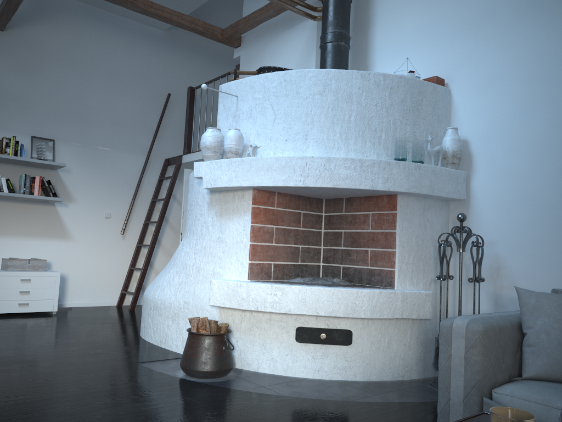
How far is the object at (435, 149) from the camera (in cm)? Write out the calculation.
Edges: (433, 134), (437, 166)
Real size ≈ 24.5 cm
Size in pixels = √((437 − 433)² + (166 − 134)²) = 32 px
Focal length ≈ 490 px
Distance from the camera = focal length × real size / size in pixels = 490 × 24.5 / 32 = 375.2 cm
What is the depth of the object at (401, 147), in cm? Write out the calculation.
Edges: (401, 136), (400, 161)
Real size ≈ 18.2 cm
Size in pixels = √((401 − 400)² + (161 − 136)²) = 25 px
Distance from the camera = focal length × real size / size in pixels = 490 × 18.2 / 25 = 356.7 cm
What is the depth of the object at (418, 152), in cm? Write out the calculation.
Edges: (418, 139), (417, 162)
Real size ≈ 17.8 cm
Size in pixels = √((418 − 417)² + (162 − 139)²) = 23 px
Distance from the camera = focal length × real size / size in pixels = 490 × 17.8 / 23 = 379.2 cm
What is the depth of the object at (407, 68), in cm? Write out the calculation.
Edges: (402, 63), (420, 79)
Real size ≈ 19.7 cm
Size in pixels = √((420 − 402)² + (79 − 63)²) = 24 px
Distance from the camera = focal length × real size / size in pixels = 490 × 19.7 / 24 = 402.2 cm
